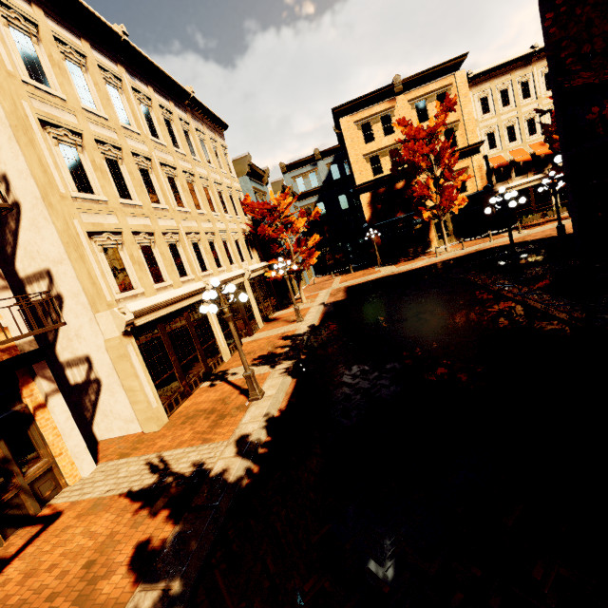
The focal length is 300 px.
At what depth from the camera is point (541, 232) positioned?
70.6ft

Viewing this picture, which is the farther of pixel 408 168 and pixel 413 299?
pixel 408 168

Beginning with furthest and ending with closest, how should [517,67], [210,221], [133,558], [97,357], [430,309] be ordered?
[517,67]
[210,221]
[430,309]
[97,357]
[133,558]

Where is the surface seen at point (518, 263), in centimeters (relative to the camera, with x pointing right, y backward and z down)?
(880, -1249, -166)

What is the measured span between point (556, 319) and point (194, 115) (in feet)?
63.7

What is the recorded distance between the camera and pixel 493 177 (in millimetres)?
27672

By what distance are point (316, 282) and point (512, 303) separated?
24.1 metres

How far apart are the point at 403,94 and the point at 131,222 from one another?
27297 mm

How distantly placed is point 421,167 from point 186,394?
23.6m

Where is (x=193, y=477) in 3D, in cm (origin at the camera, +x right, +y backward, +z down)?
(-227, -622, 355)

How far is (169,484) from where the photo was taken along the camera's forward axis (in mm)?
6223

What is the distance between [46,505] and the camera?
22.7 ft

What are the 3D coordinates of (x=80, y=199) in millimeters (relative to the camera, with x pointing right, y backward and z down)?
(-6347, -8625, -2978)

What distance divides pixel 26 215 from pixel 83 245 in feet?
5.99

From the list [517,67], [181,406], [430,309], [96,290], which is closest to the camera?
[96,290]

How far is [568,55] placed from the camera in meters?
10.8

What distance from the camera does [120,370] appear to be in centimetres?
866

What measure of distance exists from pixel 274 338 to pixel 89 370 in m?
7.83

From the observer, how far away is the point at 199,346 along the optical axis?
12.1 m

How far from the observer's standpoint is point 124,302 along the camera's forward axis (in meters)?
9.23

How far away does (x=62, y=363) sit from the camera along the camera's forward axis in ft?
30.1

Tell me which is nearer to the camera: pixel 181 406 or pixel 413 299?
pixel 181 406

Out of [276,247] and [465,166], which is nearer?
[276,247]
